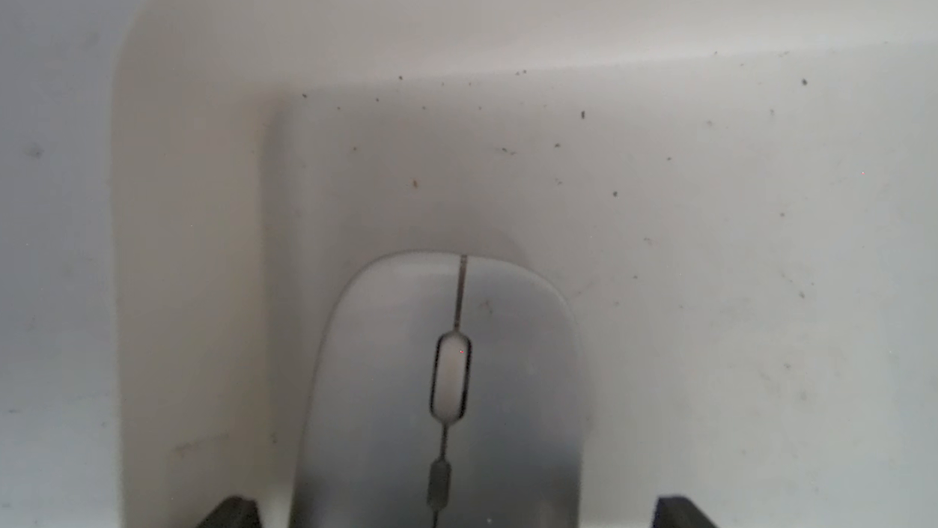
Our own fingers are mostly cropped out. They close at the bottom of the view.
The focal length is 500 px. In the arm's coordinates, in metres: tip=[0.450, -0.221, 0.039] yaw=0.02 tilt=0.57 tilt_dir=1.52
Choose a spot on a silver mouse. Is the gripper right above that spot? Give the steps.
Silver mouse: at (436, 457)
Where the gripper would land: (461, 513)
Offset right in the image: about -0.005 m
Offset up in the image: about 0.010 m
Image right, in the arm's axes = (cos(yaw), sin(yaw)) = (cos(0.02), sin(0.02)) = (1.000, 0.020)
Image up, in the arm's axes = (-sin(yaw), cos(yaw)) = (-0.020, 1.000)
Move = offset right * image right + offset up * image up = -0.005 * (1.000, 0.020) + 0.010 * (-0.020, 1.000) = (-0.005, 0.010) m
Target = tip + move = (0.450, -0.221) + (-0.005, 0.010) = (0.445, -0.211) m
Distance to move = sqrt((-0.005)^2 + 0.010^2) = 0.011 m
Lined up (within 0.02 m)? 0.011 < 0.02, so yes
